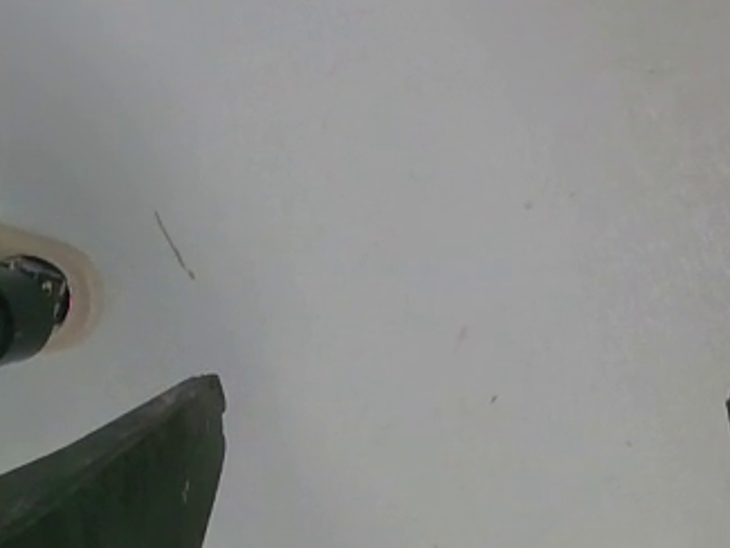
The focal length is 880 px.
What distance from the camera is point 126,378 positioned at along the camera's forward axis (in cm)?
31.0

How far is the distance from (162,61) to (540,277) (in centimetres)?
14.7

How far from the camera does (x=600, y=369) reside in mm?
317

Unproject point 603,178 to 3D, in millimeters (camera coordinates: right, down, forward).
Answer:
(85, -34, 306)

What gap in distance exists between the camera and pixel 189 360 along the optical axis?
0.310 metres

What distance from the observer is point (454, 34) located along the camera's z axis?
0.297 meters

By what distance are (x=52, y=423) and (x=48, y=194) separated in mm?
77

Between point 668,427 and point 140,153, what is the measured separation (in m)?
0.213

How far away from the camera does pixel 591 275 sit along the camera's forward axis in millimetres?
312

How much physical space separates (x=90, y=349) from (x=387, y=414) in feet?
0.336

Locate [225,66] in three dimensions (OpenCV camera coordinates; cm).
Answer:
(-4.5, -6.8, 29.6)

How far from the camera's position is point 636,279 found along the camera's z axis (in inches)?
12.31

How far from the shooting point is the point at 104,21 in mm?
292

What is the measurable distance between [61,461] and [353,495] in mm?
214

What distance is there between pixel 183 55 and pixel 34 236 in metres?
0.076

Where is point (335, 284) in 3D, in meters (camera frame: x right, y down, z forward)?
(-0.009, 0.003, 0.308)

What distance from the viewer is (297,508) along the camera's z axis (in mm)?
320

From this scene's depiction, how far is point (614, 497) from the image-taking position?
325 millimetres
